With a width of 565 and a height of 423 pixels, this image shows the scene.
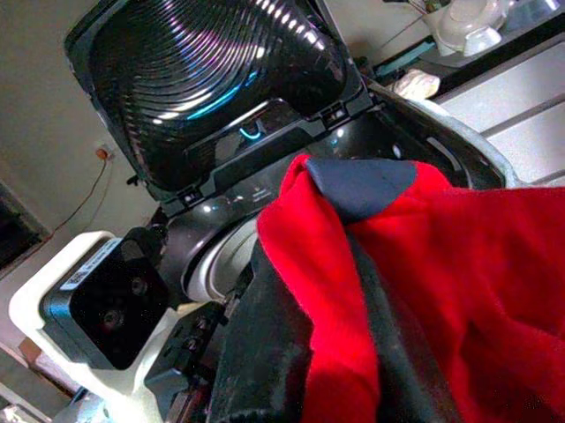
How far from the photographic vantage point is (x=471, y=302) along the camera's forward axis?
8.4 centimetres

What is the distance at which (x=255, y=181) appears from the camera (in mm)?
693

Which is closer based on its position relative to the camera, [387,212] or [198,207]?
[387,212]

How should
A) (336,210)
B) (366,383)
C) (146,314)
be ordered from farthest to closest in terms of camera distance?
(146,314) > (336,210) > (366,383)

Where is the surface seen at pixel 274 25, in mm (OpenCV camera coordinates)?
(-12, -284, 557)

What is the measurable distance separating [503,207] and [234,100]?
566mm

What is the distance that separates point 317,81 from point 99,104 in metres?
0.380

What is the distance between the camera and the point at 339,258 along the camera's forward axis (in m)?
0.068

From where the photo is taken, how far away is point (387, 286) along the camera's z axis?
0.070 metres

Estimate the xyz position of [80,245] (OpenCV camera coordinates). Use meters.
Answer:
(-0.084, 0.016, 0.149)

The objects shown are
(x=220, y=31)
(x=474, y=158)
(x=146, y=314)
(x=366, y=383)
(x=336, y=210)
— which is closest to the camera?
(x=366, y=383)

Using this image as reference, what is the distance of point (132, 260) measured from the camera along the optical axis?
0.152 meters

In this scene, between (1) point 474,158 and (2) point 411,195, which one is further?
(1) point 474,158

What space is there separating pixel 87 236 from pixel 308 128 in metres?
0.505

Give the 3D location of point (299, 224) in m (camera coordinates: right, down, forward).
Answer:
(0.003, 0.003, 0.072)

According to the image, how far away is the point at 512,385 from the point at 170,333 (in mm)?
122

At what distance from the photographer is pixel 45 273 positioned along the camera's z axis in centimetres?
13.1

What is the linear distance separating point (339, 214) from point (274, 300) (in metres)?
0.034

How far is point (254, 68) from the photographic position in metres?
0.581

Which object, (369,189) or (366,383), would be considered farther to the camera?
(369,189)

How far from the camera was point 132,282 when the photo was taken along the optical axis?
0.483 feet

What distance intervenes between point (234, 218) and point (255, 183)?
8.7 cm

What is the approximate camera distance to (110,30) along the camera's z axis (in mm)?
569
